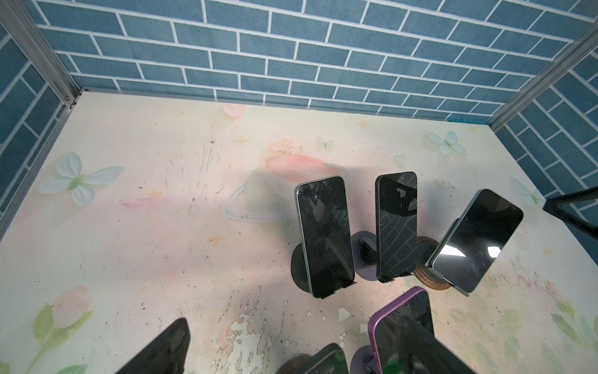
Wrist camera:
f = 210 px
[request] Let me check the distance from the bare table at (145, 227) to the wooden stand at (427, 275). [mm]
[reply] ~495 mm
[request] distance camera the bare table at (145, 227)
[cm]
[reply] Somewhere near 34.3 cm.
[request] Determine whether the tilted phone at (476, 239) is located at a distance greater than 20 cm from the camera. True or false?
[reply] True.
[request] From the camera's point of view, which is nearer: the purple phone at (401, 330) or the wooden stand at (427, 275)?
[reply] Pretty sure it's the purple phone.
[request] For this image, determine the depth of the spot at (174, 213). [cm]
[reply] Somewhere near 36.3 cm.
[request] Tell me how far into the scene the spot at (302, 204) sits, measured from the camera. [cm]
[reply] The depth is 25.9 cm.
